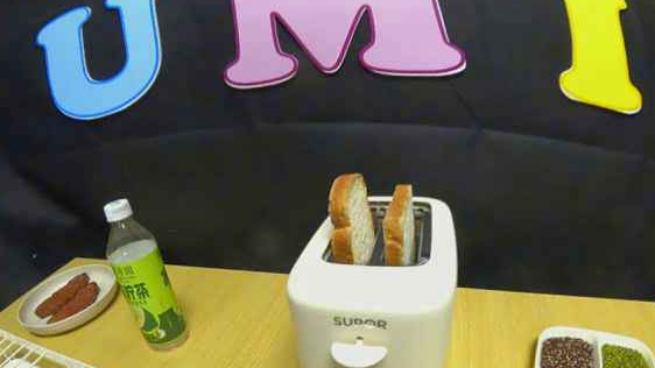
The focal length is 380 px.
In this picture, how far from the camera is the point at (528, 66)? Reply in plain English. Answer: Along the camera's viewing axis, the point at (528, 66) is 469 mm out.
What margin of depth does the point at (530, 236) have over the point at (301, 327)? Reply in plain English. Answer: Depth-wise, the point at (530, 236) exceeds the point at (301, 327) by 292 mm.
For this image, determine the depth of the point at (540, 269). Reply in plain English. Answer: The z-distance from the camera to the point at (540, 269) is 544 mm.
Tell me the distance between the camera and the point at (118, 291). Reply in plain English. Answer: From where the picture was taken, the point at (118, 291) is about 534 mm away.
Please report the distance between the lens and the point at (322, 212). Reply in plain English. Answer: As far as I can tell, the point at (322, 212) is 583 mm from the camera.
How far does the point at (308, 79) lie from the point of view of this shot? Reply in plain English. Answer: The point at (308, 79) sits 527 mm from the camera.
